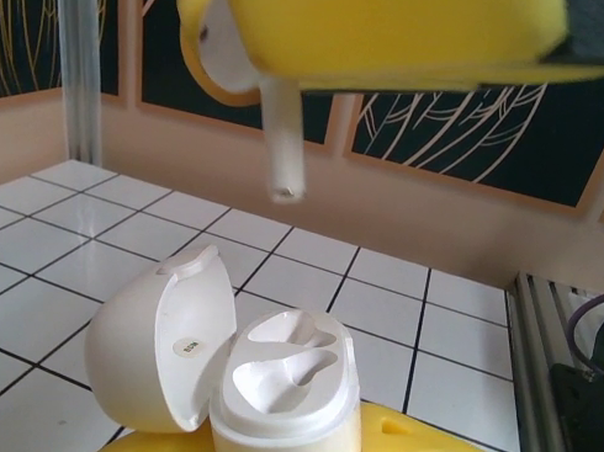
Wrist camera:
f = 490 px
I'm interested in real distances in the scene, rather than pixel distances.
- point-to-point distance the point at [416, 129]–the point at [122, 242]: 0.417 meters
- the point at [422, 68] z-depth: 0.063 meters
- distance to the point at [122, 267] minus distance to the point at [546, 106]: -0.086 meters
